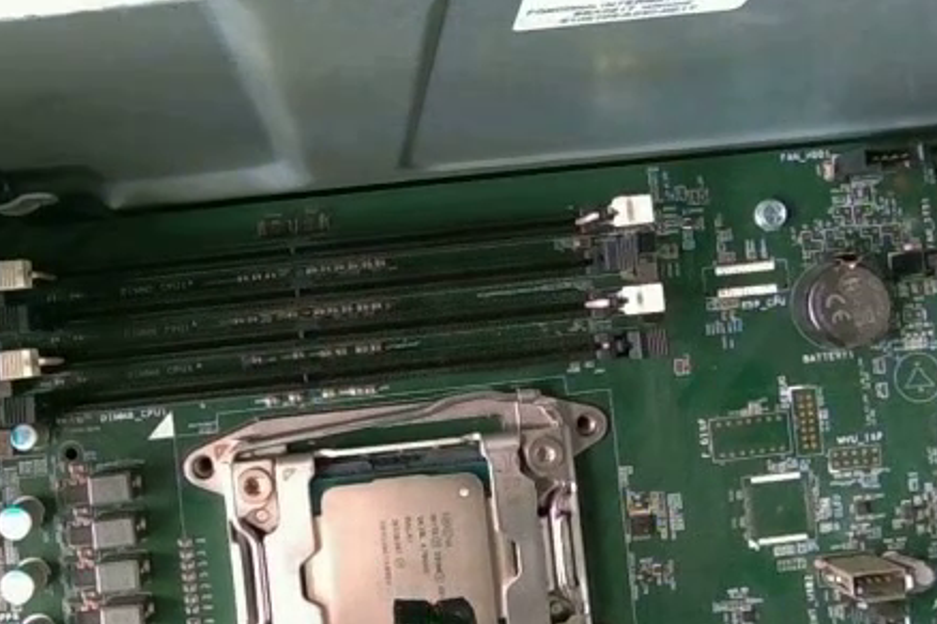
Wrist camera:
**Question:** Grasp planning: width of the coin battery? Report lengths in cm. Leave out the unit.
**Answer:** 2.3

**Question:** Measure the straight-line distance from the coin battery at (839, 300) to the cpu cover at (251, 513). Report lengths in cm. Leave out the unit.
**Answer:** 15.1

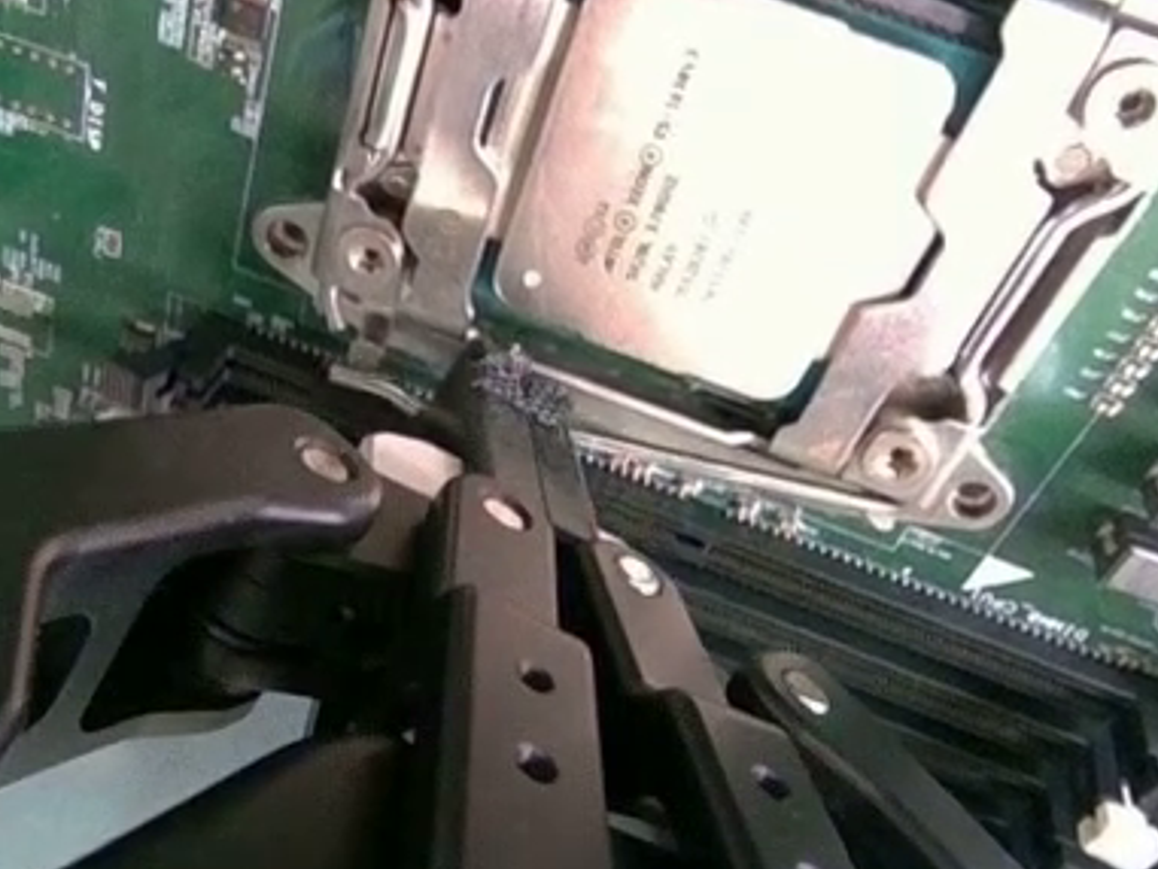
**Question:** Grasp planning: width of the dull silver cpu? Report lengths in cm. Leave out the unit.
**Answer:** 4.4

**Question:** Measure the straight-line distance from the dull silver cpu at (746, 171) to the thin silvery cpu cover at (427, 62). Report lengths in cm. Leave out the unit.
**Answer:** 3.7

